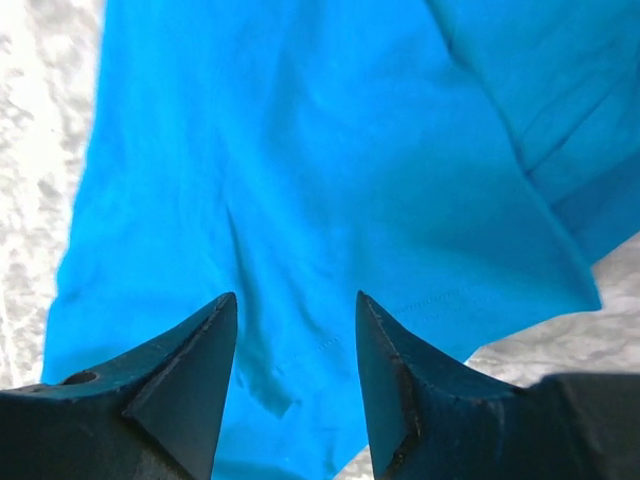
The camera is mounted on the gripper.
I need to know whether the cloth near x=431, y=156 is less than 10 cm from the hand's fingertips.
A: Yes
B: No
A
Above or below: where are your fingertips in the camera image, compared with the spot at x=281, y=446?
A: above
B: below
A
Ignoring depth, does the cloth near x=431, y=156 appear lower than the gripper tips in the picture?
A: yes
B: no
B
